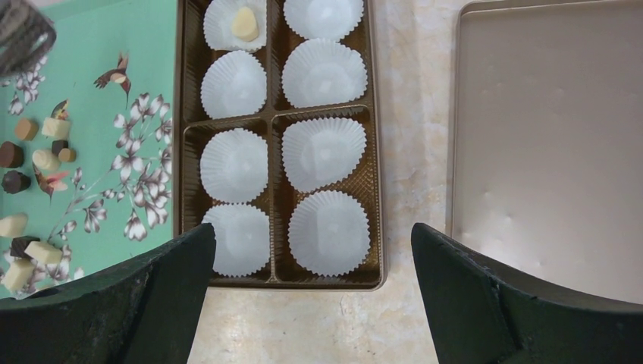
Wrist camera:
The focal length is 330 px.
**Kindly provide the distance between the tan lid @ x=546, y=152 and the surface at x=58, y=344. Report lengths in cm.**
My estimate is 34.6 cm.

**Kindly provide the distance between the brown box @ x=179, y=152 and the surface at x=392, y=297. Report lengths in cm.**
My estimate is 25.3 cm.

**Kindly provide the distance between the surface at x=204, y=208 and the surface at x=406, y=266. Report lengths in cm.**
My estimate is 21.4 cm.

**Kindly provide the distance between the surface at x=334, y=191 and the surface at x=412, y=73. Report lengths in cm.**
My estimate is 14.3 cm.

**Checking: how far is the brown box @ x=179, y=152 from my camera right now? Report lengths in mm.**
I'd say 327 mm.

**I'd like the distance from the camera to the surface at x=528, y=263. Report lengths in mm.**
It's about 286 mm away.

